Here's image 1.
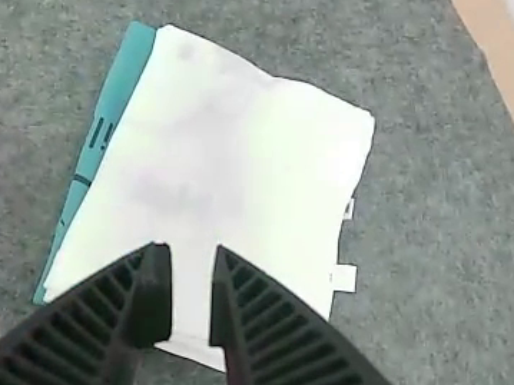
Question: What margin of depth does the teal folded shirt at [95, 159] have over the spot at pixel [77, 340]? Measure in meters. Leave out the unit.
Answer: 0.232

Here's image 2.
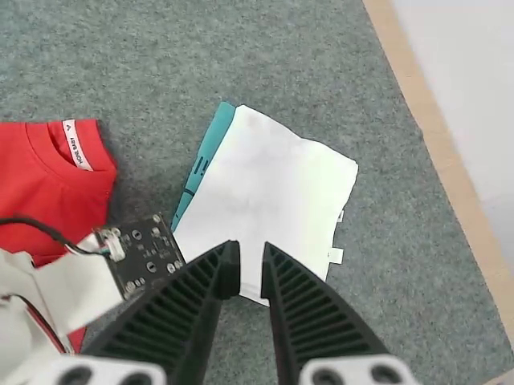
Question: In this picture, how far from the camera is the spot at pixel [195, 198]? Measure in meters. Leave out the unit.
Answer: 0.314

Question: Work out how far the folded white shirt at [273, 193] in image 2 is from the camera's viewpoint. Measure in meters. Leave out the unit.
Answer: 0.333

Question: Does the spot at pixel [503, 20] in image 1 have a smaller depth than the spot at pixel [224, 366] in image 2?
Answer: No.

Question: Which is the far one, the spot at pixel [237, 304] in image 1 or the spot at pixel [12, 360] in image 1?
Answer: spot at pixel [237, 304] in image 1

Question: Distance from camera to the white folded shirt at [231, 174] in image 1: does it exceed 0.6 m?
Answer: No.

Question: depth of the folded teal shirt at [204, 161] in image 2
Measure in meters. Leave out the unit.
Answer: 0.338

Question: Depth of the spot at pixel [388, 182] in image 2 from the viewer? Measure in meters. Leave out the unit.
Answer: 0.425

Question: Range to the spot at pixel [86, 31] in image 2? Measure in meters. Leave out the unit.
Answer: 0.371

